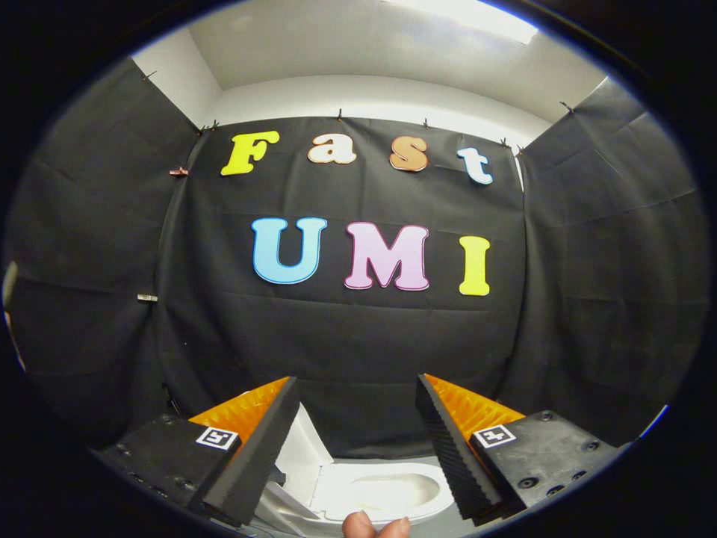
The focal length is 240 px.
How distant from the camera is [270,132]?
1.058 metres

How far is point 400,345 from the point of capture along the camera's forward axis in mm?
908

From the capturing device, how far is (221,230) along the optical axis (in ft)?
2.989

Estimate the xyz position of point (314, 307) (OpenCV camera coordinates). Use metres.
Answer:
(-0.164, 0.164, 0.895)

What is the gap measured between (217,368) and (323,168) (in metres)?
1.119

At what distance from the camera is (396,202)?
1.050 metres

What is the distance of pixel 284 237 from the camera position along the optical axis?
940mm

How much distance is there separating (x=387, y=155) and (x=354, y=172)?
0.220 m

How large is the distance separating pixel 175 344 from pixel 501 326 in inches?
58.90

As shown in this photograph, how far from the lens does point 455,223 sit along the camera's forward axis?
41.67 inches

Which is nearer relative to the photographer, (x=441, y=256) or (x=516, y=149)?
(x=441, y=256)

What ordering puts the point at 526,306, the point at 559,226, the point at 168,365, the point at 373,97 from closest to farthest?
the point at 168,365 → the point at 559,226 → the point at 526,306 → the point at 373,97

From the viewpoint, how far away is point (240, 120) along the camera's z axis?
3.560ft

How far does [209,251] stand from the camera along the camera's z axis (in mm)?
875

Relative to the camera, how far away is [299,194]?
3.271 feet

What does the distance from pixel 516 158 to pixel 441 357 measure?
4.817 ft

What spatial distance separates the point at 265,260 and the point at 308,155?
0.627 metres

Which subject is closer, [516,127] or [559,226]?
[559,226]

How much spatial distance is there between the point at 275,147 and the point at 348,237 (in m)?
0.675

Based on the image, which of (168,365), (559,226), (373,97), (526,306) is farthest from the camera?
(373,97)

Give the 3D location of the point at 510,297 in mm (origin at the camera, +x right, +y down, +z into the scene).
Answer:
(741, 153, 1025)

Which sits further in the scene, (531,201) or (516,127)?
(516,127)

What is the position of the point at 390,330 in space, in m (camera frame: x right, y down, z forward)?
(0.126, 0.273, 0.914)
